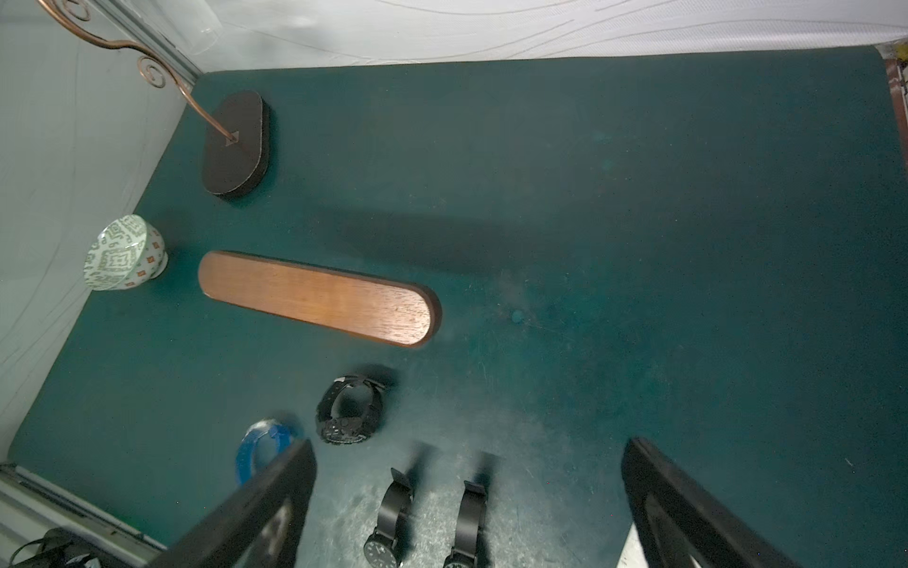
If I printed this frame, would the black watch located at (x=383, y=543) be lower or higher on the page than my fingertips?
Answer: Lower.
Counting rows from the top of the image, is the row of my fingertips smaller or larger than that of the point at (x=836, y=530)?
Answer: Smaller.
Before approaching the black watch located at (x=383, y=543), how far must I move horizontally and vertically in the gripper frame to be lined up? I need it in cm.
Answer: left 8.2, then down 27.3
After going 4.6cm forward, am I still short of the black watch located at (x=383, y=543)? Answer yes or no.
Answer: Yes.
